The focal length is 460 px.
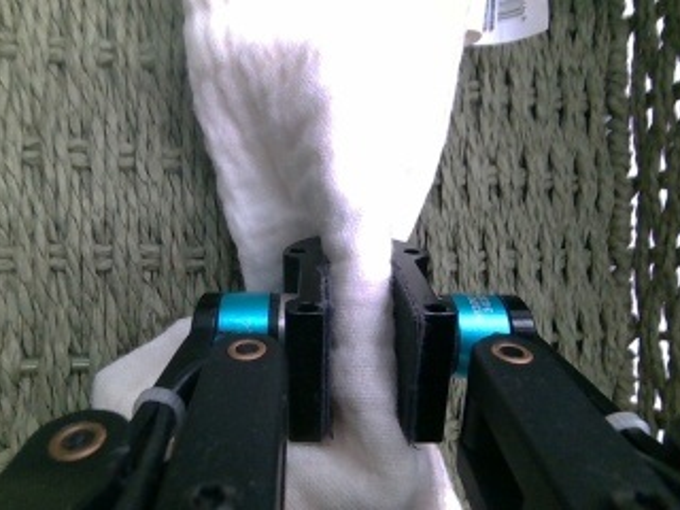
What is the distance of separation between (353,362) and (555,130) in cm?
11.0

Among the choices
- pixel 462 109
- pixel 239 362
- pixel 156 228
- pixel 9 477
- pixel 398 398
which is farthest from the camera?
pixel 462 109

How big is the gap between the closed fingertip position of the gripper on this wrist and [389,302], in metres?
0.03

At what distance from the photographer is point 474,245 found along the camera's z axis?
0.14 m

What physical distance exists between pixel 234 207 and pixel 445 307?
48 mm

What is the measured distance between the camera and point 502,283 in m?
0.14

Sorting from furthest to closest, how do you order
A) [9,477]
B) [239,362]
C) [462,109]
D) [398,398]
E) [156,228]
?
[462,109], [156,228], [398,398], [239,362], [9,477]

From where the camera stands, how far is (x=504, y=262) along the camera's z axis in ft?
0.46

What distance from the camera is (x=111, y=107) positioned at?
106mm

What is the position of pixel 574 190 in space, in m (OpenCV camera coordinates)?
(0.075, -0.021, 0.153)

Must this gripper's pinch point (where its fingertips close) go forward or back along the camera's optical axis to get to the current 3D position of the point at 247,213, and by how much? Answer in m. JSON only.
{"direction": "back", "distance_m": 0.019}

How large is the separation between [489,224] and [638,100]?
0.07m

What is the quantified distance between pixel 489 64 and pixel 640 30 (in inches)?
2.16

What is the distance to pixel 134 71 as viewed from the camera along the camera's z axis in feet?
0.35

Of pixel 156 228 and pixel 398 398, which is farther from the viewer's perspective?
pixel 156 228

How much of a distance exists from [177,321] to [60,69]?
0.217ft

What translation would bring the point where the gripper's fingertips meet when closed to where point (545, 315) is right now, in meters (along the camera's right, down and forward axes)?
(0.061, 0.011, 0.030)

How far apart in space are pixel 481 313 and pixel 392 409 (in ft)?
0.08

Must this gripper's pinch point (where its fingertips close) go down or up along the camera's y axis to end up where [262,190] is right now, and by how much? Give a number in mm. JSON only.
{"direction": "up", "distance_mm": 21}

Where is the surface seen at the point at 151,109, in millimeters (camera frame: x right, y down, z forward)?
(-46, -36, 109)

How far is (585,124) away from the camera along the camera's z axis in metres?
0.16

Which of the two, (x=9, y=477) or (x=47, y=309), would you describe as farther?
(x=47, y=309)

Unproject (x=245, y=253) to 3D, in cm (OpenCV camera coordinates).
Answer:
(-2.0, 0.0, 9.6)

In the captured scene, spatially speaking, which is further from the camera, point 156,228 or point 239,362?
point 156,228

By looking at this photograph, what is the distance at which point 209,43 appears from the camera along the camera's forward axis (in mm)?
100

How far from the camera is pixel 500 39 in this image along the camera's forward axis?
145 millimetres

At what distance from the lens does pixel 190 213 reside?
0.11 metres
